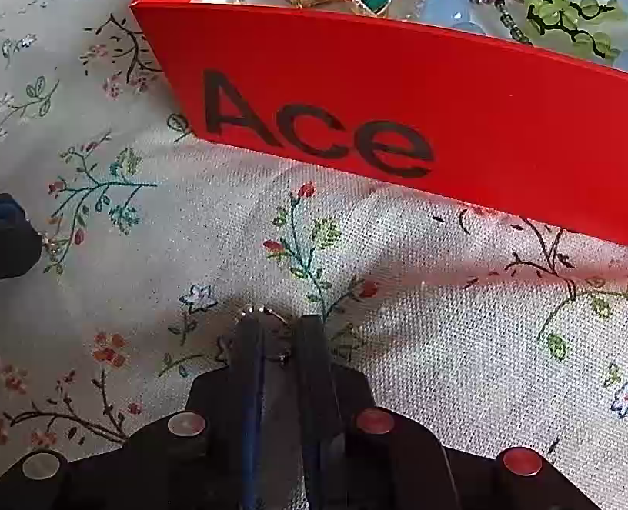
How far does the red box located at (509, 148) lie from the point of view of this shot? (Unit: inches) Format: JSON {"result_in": 4.0}
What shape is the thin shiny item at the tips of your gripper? It is a round ring or loop.
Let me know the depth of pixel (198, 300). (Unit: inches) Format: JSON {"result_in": 5.0}
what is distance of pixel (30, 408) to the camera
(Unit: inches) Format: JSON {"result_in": 4.5}
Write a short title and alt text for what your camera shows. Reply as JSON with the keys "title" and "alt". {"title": "Gripper at a Floral Cloth", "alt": "Black gripper jaws with a thin ring at their tips over a white cloth with a floral pattern, in front of a red container holding beaded items."}
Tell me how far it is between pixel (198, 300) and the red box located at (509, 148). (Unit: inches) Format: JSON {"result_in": 3.5}
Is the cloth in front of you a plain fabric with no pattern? No, it has a floral pattern.
